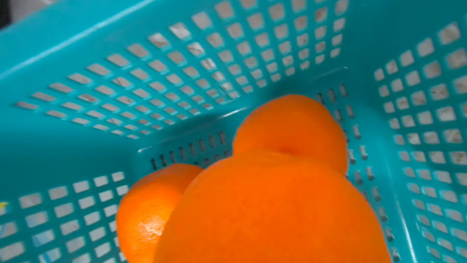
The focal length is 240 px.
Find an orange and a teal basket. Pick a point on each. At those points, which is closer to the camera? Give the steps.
Orange: pixel (291, 126), depth ≈ 12.7 cm
Teal basket: pixel (447, 45), depth ≈ 9.7 cm
Comparison: 9.7 < 12.7
Closer: teal basket
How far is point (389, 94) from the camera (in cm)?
15.1
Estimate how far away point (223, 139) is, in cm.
18.8
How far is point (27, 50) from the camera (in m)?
0.090
